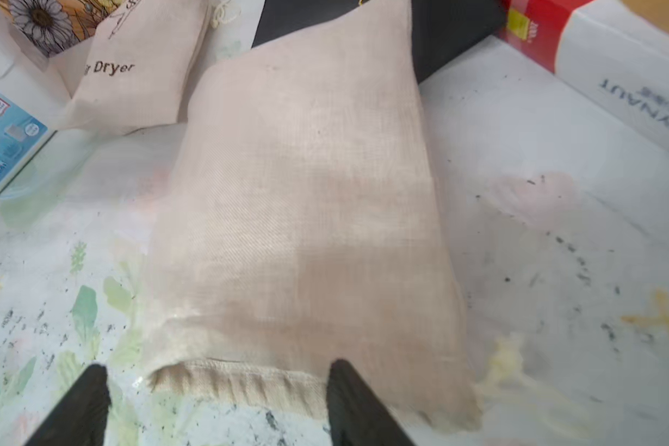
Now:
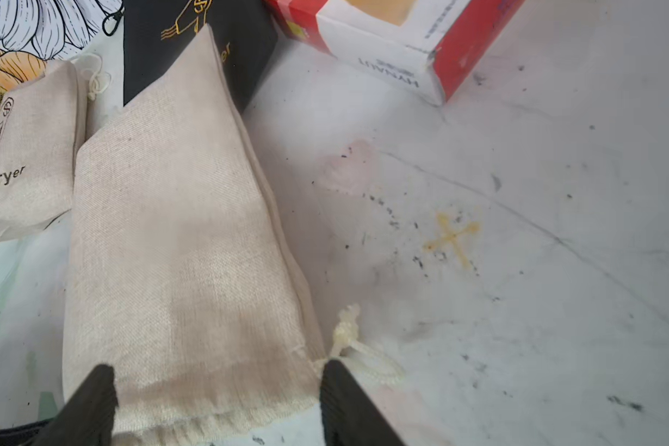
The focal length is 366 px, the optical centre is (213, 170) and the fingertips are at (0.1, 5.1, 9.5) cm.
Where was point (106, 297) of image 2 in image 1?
[214, 213]
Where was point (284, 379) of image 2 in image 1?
[433, 389]
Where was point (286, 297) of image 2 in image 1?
[444, 299]
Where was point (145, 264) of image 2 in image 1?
[270, 196]
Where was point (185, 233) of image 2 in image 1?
[325, 182]
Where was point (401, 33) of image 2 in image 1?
out of view
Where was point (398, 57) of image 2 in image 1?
out of view
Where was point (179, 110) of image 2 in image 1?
[348, 56]
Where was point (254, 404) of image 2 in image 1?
[396, 401]
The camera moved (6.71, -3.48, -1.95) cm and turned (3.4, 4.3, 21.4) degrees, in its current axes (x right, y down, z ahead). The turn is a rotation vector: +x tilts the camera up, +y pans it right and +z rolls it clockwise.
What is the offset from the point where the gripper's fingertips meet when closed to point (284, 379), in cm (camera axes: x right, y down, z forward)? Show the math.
Same point in image 1: (433, 389)
Lens distortion: small
Without the rotation = (433, 389) rotated by (-3.4, -4.3, -21.4) degrees = (470, 317)
Disparity in x = 470 − 284 = 186 px
Pixels from centre = 470 − 213 = 257 px
Depth = (focal length × move right − pixels from centre × move ahead) ÷ disparity = (366 × 6.71 − 257 × (-1.95)) ÷ 186 = (2455.86 − (-501.15)) ÷ 186 = 2957.01 ÷ 186 = 15.9 cm
Right of the camera ≈ 3.1 cm
Down from the camera ≈ 8.5 cm
From the fingertips = (right, down, depth) − fingertips = (3.1, 8.5, 15.9) − (0.1, 5.1, 9.5) = (3.0, 3.4, 6.4) cm
Between the fingers? no
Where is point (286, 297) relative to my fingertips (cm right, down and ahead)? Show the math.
Same point in image 1: (444, 299)
Lens distortion: small
Without the rotation = (444, 299) rotated by (-3.4, -4.3, -21.4) degrees = (444, 230)
Disparity in x = 444 − 286 = 158 px
Pixels from centre = 444 − 213 = 231 px
Depth = (focal length × move right − pixels from centre × move ahead) ÷ disparity = (366 × 6.71 − 231 × (-1.95)) ÷ 158 = (2455.86 − (-450.45)) ÷ 158 = 2906.31 ÷ 158 = 18.4 cm
Right of the camera ≈ 3.7 cm
Down from the camera ≈ 5.9 cm
From the fingertips = (right, down, depth) − fingertips = (3.7, 5.9, 18.4) − (0.1, 5.1, 9.5) = (3.6, 0.8, 8.9) cm
Between the fingers? no
